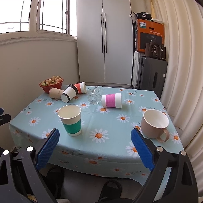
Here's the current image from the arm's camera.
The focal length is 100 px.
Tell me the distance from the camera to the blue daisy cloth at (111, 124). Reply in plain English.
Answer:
Roughly 0.362 m from the viewpoint.
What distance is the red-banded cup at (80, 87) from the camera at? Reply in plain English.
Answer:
0.559 m.
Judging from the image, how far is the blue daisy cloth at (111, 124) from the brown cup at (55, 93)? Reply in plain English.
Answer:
Roughly 0.362 m in a straight line.
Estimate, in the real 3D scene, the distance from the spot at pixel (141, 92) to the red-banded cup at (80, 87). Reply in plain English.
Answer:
Roughly 0.399 m.
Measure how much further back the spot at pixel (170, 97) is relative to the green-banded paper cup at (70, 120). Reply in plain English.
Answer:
I'd say 0.755 m.
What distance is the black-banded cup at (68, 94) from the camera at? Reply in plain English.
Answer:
The black-banded cup at (68, 94) sits about 0.492 m away.
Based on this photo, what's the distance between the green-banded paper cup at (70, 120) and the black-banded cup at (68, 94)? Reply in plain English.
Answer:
The distance is about 0.261 m.
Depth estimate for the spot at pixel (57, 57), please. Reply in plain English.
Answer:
1.102 m, roughly.
